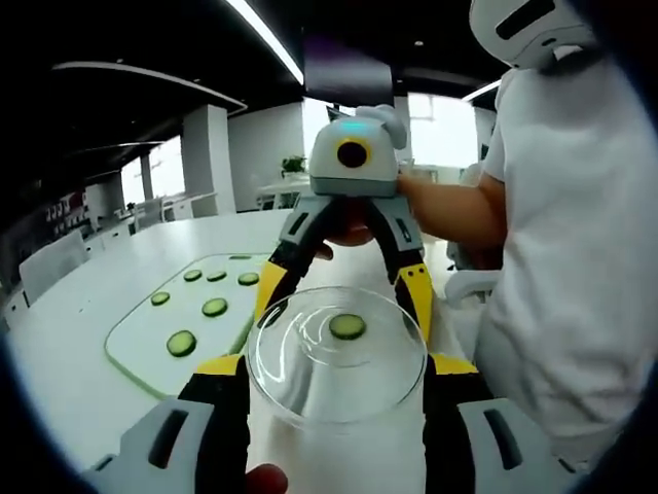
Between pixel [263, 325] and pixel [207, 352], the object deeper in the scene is pixel [207, 352].
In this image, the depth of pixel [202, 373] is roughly seventy-one millimetres.
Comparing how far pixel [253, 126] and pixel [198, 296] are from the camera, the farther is pixel [253, 126].
